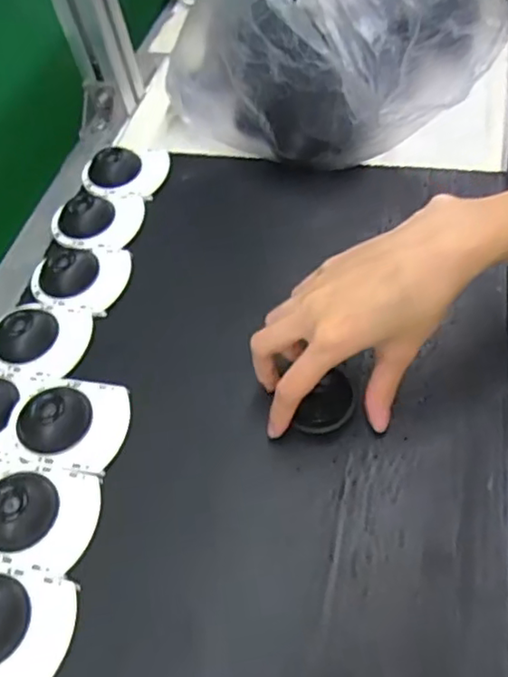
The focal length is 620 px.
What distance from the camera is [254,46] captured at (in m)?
0.43

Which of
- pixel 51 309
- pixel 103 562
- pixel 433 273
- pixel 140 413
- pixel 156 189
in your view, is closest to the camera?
pixel 433 273

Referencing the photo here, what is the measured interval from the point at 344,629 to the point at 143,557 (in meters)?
0.12

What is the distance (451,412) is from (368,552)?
105mm

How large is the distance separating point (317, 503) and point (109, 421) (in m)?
0.14

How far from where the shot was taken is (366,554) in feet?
1.17

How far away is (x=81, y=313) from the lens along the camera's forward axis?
46.7 centimetres

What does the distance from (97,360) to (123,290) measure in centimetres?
6.3

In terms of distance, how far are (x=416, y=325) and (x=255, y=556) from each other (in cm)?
15.9

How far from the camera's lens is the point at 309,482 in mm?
378

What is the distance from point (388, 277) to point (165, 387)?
17.9cm

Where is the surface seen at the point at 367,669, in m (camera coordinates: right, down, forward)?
(0.060, 0.174, 0.334)

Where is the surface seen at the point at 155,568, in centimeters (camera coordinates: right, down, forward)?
(-5.6, 13.0, 36.1)

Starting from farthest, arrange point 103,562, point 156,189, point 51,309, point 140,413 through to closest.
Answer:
point 156,189 → point 51,309 → point 140,413 → point 103,562

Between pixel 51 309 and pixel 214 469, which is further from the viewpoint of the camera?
pixel 51 309

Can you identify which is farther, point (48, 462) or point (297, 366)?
point (48, 462)

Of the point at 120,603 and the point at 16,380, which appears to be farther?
the point at 16,380

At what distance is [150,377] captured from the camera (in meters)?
0.43

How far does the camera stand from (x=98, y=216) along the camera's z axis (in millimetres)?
511

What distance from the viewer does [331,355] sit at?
1.117ft

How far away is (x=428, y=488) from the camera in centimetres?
36.9

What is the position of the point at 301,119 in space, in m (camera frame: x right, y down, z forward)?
(0.038, -0.174, 0.488)

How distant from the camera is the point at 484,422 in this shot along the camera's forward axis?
0.40 m
